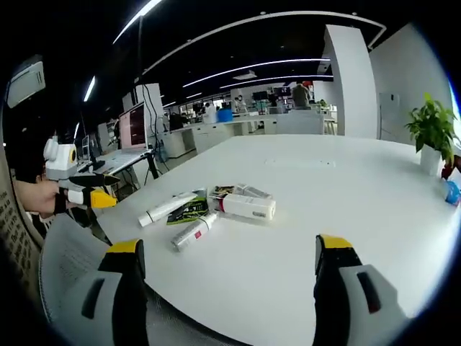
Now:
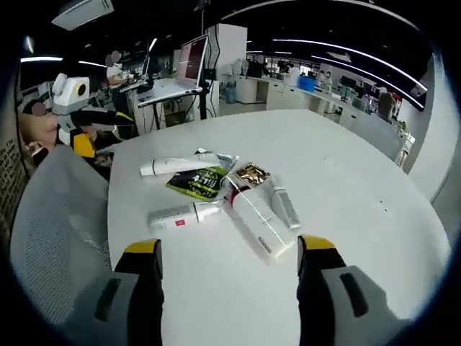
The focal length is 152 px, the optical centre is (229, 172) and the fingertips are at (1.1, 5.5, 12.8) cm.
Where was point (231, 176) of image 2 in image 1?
[210, 195]
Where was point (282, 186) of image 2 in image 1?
[246, 185]
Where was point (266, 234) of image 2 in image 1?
[255, 208]
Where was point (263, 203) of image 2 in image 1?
[241, 196]
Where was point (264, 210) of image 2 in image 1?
[244, 199]
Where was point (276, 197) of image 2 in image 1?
[246, 191]
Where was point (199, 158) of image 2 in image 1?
[179, 197]
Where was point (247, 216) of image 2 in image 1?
[236, 209]
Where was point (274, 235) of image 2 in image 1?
[259, 206]
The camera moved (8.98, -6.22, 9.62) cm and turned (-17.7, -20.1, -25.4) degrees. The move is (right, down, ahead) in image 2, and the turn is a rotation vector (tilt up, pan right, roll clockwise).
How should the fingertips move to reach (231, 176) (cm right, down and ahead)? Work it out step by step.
Match in image 1: (210, 195)
Lens distortion: small
With the camera's turn undone = (210, 195) rotated by (17.7, 20.1, 25.4) degrees = (265, 150)
Parallax in x = 265 - 231 = 34 px
Pixels from centre = 265 - 229 = 36 px
Depth = (focal length * move right - pixels from centre * move ahead) / parallax = (152 * 8.98 - 36 * 9.62) / 34 = (1364.96 - 346.32) / 34 = 1018.64 / 34 = 30.0 cm
Right of the camera = (x - centre x) * depth / focal length = (231 - 229) * 30.0 / 152 = 0.4 cm
Down from the camera = (y - centre y) * depth / focal length = (176 - 172) * 30.0 / 152 = 0.8 cm
Offset = (right, down, depth) - fingertips = (0.4, 0.8, 30.0) - (1.1, 5.5, 12.8) = (-0.7, -4.7, 17.2) cm
Between the fingers? no
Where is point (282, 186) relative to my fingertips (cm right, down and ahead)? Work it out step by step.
Match in image 1: (246, 185)
Lens distortion: small
With the camera's turn undone = (246, 185) rotated by (17.7, 20.1, 25.4) degrees = (306, 157)
Parallax in y = 157 - 186 = -29 px
Pixels from centre = 157 - 172 = -15 px
Depth = (focal length * move down - pixels from centre * move ahead) / parallax = (152 * (-6.22) - (-15) * 9.62) / (-29) = (-945.44 - (-144.3)) / (-29) = -801.14 / (-29) = 27.6 cm
Right of the camera: about 10.0 cm
Down from the camera: about 2.7 cm
Offset = (right, down, depth) - fingertips = (10.0, 2.7, 27.6) - (1.1, 5.5, 12.8) = (8.9, -2.8, 14.8) cm
Between the fingers? no
